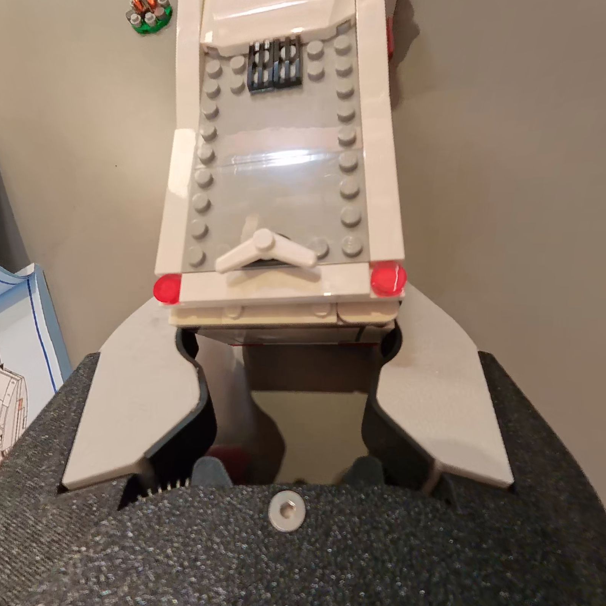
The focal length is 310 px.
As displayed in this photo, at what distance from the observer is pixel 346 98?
0.283 feet

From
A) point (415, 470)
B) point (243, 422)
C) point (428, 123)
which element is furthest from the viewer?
point (428, 123)

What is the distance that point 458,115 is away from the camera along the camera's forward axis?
0.555 feet

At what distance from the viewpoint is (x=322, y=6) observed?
0.294 ft

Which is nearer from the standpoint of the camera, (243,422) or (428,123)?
(243,422)

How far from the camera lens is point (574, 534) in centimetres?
5.2

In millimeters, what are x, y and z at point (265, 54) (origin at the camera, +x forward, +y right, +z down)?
(90, -11, -73)

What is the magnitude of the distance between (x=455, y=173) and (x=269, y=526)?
173 millimetres

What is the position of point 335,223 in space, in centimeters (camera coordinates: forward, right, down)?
(7.8, 0.8, -2.0)

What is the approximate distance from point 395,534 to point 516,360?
0.387ft

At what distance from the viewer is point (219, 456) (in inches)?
5.48

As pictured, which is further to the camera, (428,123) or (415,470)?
(428,123)

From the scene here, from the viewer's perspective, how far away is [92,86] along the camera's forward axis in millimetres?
209

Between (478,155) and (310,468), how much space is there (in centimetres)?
17.4

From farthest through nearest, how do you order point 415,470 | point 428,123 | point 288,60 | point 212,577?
point 428,123, point 288,60, point 415,470, point 212,577

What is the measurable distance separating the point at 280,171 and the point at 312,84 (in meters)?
0.029

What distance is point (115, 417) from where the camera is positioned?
0.067 m

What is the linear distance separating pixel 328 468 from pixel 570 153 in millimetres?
189

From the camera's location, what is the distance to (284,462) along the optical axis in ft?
0.445

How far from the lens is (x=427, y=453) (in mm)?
63

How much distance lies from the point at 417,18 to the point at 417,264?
0.520 ft

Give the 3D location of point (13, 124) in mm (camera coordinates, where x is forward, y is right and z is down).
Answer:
(209, -206, -127)

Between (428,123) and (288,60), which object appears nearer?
(288,60)
